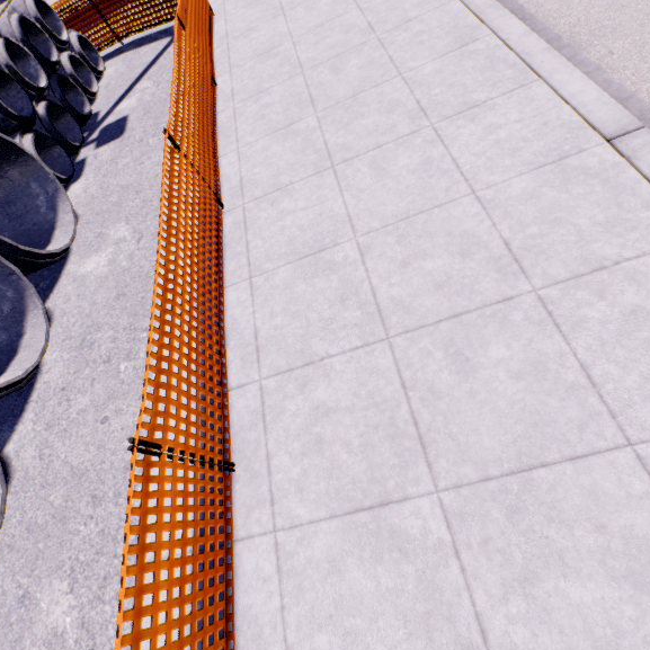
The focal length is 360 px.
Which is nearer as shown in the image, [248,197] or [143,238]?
[248,197]

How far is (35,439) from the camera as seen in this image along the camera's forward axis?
4.19m

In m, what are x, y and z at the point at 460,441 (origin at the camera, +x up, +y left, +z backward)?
(-0.84, -0.98, -2.61)

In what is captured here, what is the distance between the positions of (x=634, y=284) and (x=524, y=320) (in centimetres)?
82

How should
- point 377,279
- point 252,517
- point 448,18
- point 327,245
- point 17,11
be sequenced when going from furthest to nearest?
point 17,11 → point 448,18 → point 327,245 → point 377,279 → point 252,517

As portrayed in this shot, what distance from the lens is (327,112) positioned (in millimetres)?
5036

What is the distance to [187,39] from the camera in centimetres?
565

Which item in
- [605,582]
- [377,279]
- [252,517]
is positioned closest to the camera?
[605,582]

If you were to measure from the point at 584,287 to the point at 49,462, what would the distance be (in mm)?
5474

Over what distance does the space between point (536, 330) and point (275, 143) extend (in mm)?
4207

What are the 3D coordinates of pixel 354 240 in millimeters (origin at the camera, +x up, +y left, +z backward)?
(898, -314, -3803)

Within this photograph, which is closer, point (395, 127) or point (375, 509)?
point (375, 509)

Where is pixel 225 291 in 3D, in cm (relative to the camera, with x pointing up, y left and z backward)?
(39, 112, -408)

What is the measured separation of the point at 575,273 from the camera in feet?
9.47

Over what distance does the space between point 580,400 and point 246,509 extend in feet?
8.57

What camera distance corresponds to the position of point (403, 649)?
7.22 feet

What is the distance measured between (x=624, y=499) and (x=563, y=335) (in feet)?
3.66

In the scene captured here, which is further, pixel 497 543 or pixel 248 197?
pixel 248 197

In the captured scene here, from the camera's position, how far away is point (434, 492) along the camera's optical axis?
2517 mm

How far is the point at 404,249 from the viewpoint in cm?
354

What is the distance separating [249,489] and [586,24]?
6714mm

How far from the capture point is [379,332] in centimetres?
322

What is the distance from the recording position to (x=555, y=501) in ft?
7.47
